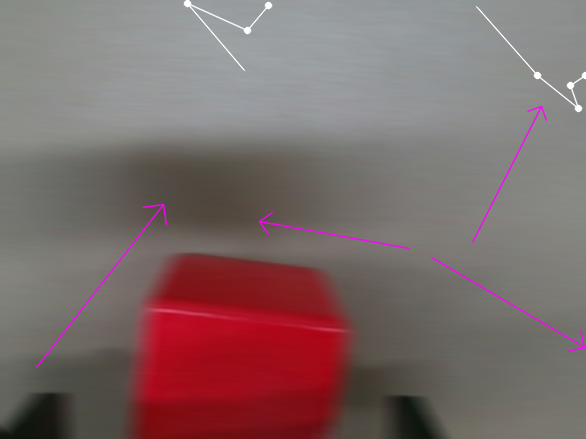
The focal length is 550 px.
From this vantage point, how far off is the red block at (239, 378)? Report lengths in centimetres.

13.8

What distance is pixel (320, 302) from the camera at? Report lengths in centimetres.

15.2

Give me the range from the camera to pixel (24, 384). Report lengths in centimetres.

18.0

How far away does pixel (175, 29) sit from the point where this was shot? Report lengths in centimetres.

16.3

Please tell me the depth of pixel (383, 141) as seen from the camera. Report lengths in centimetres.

17.5

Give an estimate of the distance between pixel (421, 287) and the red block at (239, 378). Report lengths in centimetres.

7.5

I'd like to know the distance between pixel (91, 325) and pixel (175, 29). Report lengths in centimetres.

9.8

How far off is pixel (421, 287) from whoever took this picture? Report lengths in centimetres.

18.5

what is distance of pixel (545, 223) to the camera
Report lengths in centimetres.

18.5

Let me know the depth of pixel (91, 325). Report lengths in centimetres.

17.8

